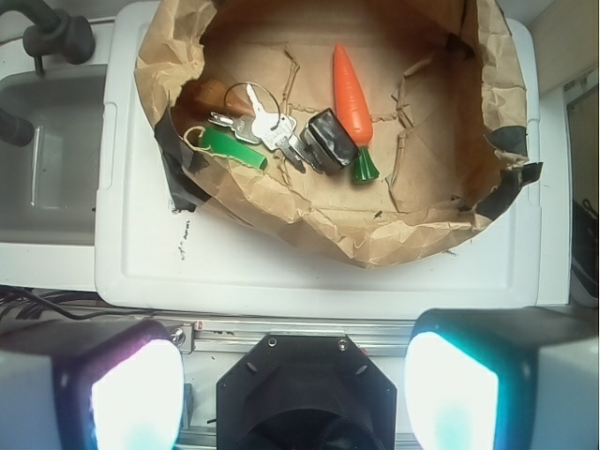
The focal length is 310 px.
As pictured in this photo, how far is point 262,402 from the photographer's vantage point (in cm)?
22.1

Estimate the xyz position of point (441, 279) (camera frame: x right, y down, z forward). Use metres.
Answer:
(0.144, 0.046, 0.280)

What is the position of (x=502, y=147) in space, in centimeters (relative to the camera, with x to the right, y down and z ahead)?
(12.9, -4.9, 17.5)

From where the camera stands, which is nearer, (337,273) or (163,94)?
(163,94)

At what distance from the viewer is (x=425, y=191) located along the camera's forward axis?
27.9 centimetres

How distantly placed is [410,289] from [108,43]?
398 mm

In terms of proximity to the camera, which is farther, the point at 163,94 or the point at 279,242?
the point at 279,242

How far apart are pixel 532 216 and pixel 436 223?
0.188m

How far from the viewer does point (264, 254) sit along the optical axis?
0.284 meters

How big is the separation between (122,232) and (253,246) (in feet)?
0.412

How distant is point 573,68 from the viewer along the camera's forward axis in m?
0.225

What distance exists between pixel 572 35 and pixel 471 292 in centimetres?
23.9

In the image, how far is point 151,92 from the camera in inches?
6.99

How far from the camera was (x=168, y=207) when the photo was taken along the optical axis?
288 mm

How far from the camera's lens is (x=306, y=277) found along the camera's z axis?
283mm

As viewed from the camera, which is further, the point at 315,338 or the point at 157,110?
the point at 315,338

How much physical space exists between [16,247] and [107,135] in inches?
6.55

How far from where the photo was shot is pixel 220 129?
281mm

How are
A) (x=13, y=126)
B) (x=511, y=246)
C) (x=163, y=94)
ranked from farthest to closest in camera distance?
(x=511, y=246)
(x=13, y=126)
(x=163, y=94)

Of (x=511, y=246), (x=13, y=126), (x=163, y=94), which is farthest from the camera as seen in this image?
(x=511, y=246)

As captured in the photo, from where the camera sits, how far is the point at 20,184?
35.4 cm

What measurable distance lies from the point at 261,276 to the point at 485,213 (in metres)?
0.185

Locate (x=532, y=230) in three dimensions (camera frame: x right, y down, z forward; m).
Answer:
(0.236, 0.000, 0.279)
